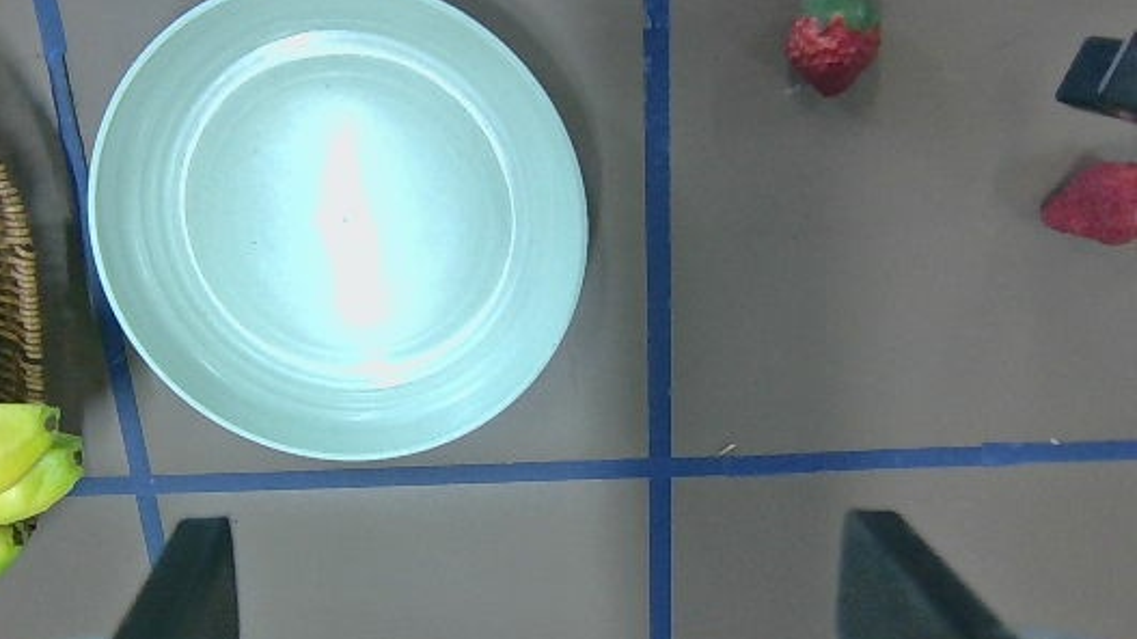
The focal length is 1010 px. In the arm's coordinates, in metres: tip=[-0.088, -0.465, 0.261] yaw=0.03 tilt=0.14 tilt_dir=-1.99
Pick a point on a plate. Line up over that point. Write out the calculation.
Plate: pixel (339, 195)
Where the gripper would land: (543, 185)
Offset right in the picture ≈ -0.082 m
Offset up in the picture ≈ -0.006 m
Picture right, in the arm's axes = (cos(yaw), sin(yaw)) = (cos(0.03), sin(0.03)) = (1.000, 0.030)
Picture up, in the arm's axes = (-sin(yaw), cos(yaw)) = (-0.030, 1.000)
Move = offset right * picture right + offset up * picture up = -0.082 * (1.000, 0.030) + (-0.006) * (-0.030, 1.000) = (-0.082, -0.008) m
New position = tip + move = (-0.088, -0.465) + (-0.082, -0.008) = (-0.170, -0.473) m
Length of the move = sqrt((-0.082)^2 + (-0.008)^2) = 0.082 m
Lined up before the move (within 0.02 m)? 0.082 >= 0.02, so no
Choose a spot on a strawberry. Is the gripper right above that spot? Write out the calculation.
Strawberry: pixel (831, 37)
Where the gripper would land: (543, 185)
Offset right in the picture ≈ 0.102 m
Offset up in the picture ≈ 0.055 m
Picture right, in the arm's axes = (cos(yaw), sin(yaw)) = (cos(0.03), sin(0.03)) = (1.000, 0.030)
Picture up, in the arm's axes = (-sin(yaw), cos(yaw)) = (-0.030, 1.000)
Move = offset right * picture right + offset up * picture up = 0.102 * (1.000, 0.030) + 0.055 * (-0.030, 1.000) = (0.100, 0.058) m
New position = tip + move = (-0.088, -0.465) + (0.100, 0.058) = (0.012, -0.407) m
Length of the move = sqrt(0.100^2 + 0.058^2) = 0.116 m
Lined up (within 0.02 m)? 0.116 >= 0.02, so no
